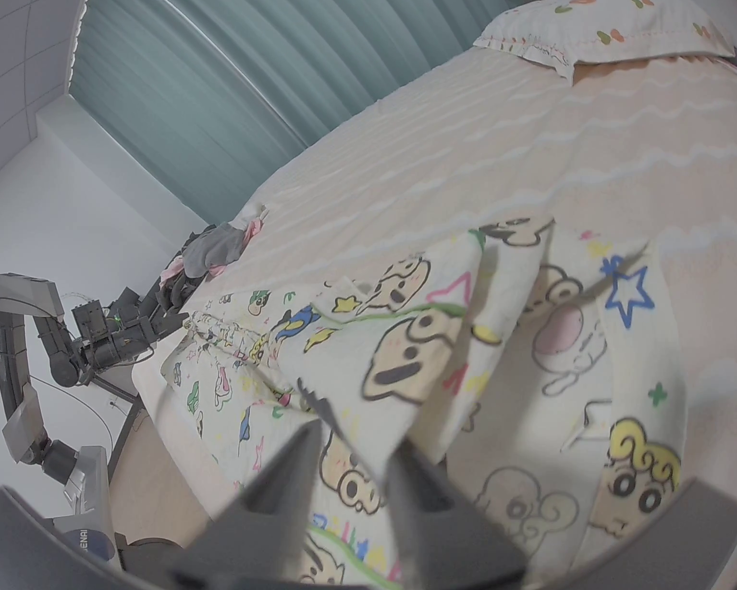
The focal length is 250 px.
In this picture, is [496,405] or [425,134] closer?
[496,405]

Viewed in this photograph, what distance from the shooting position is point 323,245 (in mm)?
321

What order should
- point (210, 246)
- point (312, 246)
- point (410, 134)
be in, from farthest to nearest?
1. point (210, 246)
2. point (410, 134)
3. point (312, 246)

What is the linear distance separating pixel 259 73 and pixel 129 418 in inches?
124.41

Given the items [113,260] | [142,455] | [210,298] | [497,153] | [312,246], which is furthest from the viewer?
[113,260]

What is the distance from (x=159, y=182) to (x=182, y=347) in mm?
2767

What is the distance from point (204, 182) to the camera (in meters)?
1.92

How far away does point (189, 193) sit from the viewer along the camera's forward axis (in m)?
2.05

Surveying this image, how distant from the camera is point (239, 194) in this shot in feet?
6.52

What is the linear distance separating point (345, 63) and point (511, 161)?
4.852 ft

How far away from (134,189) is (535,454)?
315.5 centimetres

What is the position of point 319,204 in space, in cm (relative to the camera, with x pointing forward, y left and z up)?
(43.8, 8.9, 16.7)

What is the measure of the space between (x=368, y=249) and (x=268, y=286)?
18.2 centimetres

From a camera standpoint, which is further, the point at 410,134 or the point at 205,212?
the point at 205,212

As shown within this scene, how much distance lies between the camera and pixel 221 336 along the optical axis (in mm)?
328

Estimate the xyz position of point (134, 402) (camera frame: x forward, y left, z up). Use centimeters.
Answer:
(165.6, 221.8, -105.5)

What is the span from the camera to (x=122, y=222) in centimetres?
167.8

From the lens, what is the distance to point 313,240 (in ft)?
1.16

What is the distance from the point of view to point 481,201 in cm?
19.5

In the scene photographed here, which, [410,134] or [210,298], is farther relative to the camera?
[210,298]

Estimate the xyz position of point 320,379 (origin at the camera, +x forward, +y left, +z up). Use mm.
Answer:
(115, 23, -41)

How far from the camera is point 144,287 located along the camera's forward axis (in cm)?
187.7

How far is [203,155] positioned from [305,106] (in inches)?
42.16
